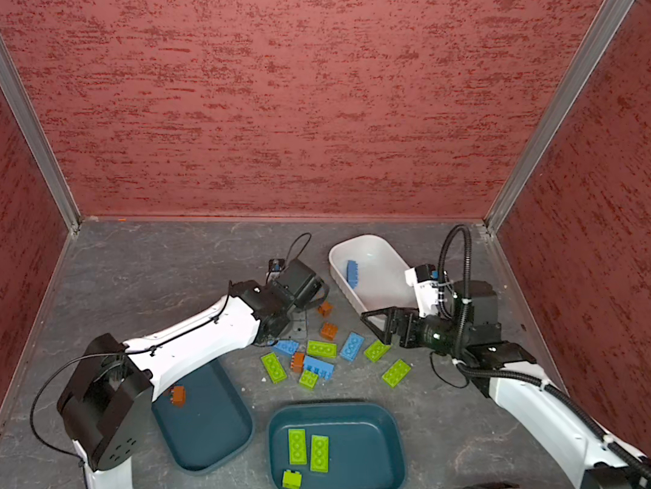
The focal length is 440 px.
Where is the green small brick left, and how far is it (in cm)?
(290, 480), 78.7 cm
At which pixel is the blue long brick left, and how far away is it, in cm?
(352, 270), 112.3 cm
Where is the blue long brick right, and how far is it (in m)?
(354, 342), 0.997 m
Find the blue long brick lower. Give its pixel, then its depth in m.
(321, 369), 0.930 m
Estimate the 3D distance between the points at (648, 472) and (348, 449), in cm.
49.9
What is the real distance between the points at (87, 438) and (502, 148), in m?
1.123
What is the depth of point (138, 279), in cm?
111.6
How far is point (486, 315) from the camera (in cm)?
66.2
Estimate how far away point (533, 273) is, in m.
1.119
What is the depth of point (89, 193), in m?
1.218
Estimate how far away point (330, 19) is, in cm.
85.8
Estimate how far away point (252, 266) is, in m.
1.142
